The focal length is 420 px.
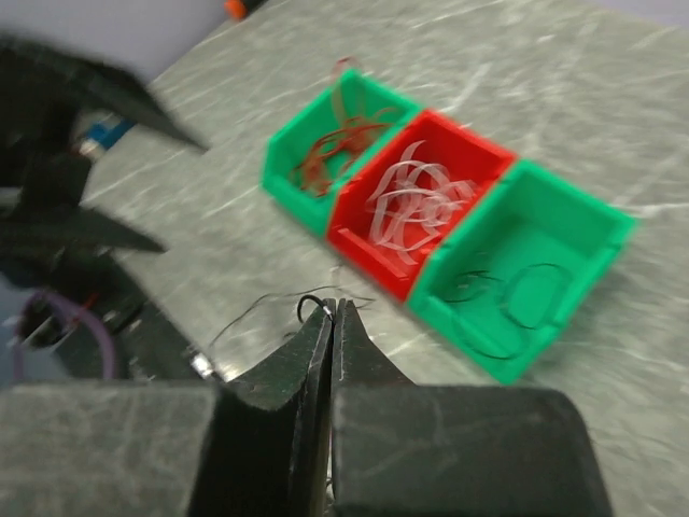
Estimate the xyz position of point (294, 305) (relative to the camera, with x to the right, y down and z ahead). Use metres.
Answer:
(-0.066, 0.055, 0.481)

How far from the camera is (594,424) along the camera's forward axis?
0.371 metres

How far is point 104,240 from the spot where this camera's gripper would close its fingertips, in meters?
0.211

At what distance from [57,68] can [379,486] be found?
280 mm

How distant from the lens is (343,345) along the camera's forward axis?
0.099 meters

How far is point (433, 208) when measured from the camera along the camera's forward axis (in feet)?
1.580

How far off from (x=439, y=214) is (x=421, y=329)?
13.1cm

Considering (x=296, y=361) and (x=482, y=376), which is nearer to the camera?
(x=296, y=361)

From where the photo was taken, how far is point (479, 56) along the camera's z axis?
0.596 m

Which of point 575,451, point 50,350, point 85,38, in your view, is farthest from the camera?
point 85,38

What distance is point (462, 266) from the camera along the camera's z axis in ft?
1.464

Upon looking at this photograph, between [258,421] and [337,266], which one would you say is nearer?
[258,421]

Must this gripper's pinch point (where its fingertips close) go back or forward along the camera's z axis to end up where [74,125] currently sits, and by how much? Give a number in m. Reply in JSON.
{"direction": "forward", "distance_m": 0.137}

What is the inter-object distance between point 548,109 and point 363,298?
0.339 meters

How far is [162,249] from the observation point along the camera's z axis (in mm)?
309

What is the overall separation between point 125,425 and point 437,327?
0.394 metres

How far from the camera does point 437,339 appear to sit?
0.432m

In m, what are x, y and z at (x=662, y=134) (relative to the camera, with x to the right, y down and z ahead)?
(0.360, -0.142, 0.486)

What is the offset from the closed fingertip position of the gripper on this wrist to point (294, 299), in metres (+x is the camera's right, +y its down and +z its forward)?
(-0.061, 0.031, 0.336)

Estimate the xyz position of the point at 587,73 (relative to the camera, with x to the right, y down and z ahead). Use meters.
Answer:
(0.305, -0.238, 0.545)

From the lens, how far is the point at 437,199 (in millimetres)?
480

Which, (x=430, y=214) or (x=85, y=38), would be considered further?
(x=85, y=38)

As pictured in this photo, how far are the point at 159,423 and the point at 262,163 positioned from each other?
584mm

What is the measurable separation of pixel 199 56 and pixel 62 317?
478mm

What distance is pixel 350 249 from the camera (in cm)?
45.6

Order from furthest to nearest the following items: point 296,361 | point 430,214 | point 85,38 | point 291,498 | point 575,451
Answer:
point 85,38, point 430,214, point 296,361, point 291,498, point 575,451

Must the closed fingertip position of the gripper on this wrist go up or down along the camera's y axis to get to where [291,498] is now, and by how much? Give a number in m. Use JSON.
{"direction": "down", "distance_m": 0.018}
